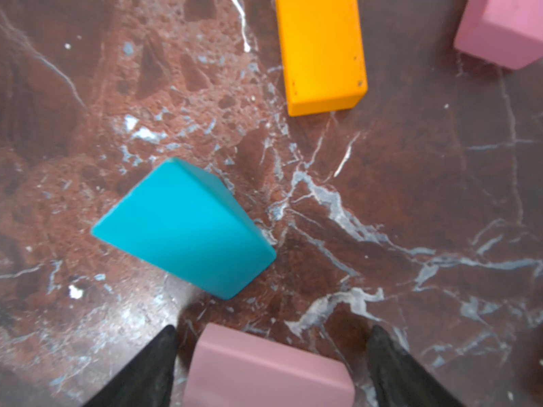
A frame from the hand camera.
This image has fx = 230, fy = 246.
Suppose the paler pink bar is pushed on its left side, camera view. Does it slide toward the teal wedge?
No
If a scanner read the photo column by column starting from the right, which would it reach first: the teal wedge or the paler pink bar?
The paler pink bar
